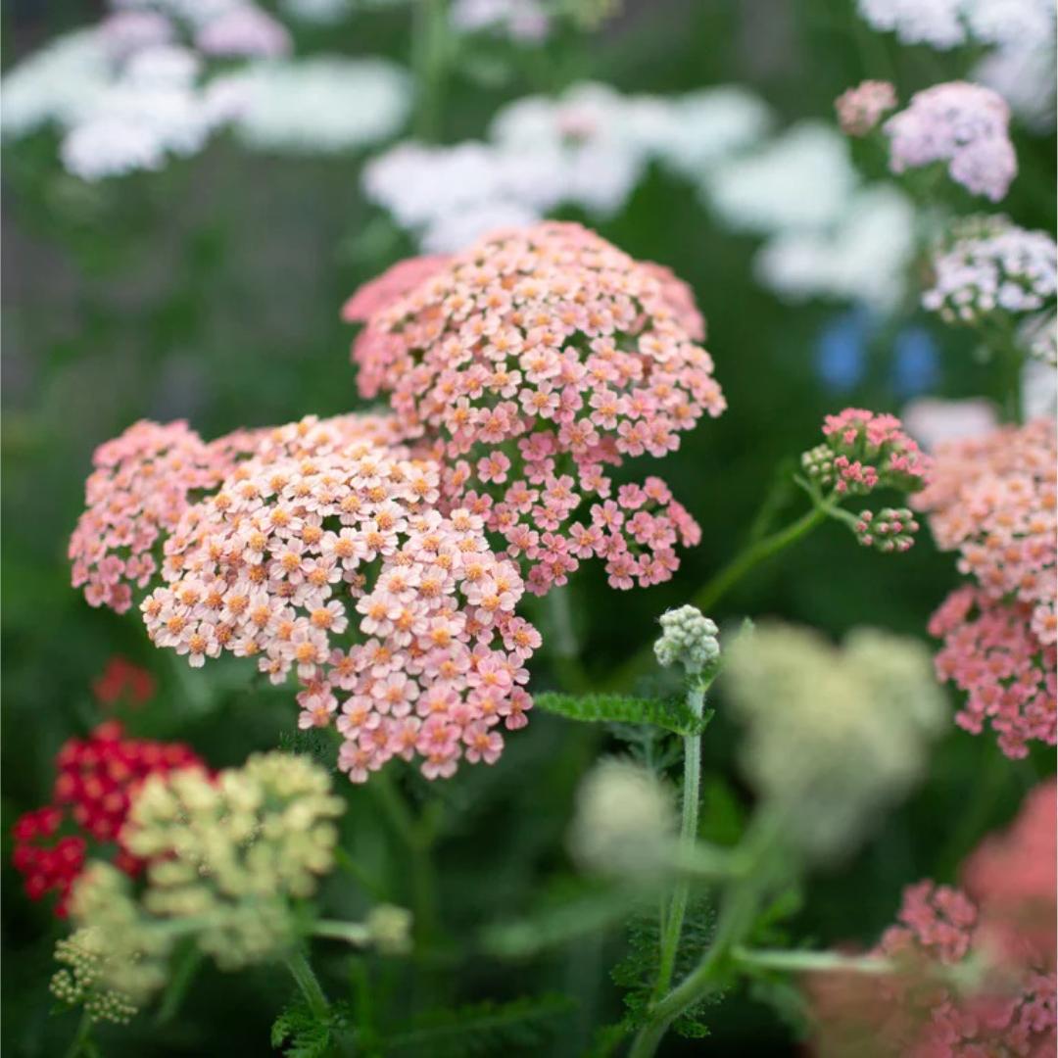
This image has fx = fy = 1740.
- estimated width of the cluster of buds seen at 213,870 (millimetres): 40
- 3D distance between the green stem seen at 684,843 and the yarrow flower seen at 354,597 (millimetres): 67
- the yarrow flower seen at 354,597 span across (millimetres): 61
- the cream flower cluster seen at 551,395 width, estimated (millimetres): 66
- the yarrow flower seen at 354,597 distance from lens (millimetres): 279
